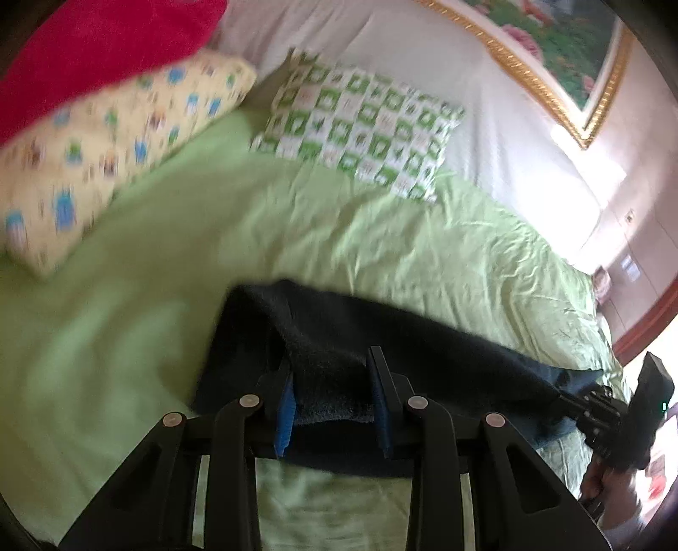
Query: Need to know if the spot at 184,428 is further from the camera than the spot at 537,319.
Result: no
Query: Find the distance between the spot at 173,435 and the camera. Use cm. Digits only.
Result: 5.6
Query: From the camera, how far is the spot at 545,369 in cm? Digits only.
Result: 29.8
